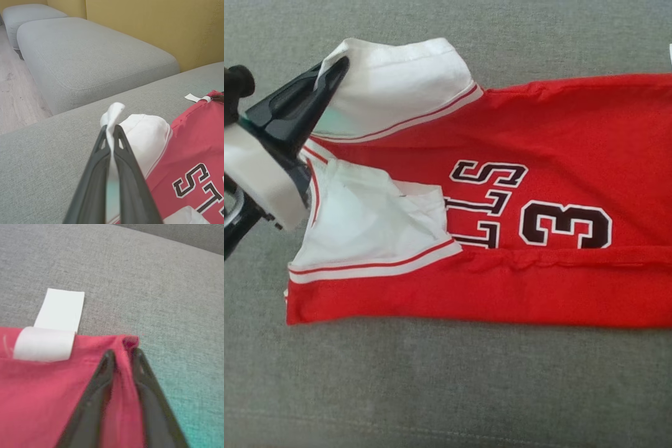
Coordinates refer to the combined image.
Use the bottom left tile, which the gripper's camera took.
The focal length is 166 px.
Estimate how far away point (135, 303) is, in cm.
12.2
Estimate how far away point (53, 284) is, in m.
0.116
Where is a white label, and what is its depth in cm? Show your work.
Position in the image: (54, 324)
Opposite edges: (41, 307), (81, 312)
Size in the image = √((81 − 41)² + (312 − 307)²) = 40 px
Actual size ≈ 2.6 cm
Depth = focal length × actual size / size in the image = 166 × 2.6 / 40 = 10.8 cm
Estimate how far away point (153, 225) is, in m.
0.268
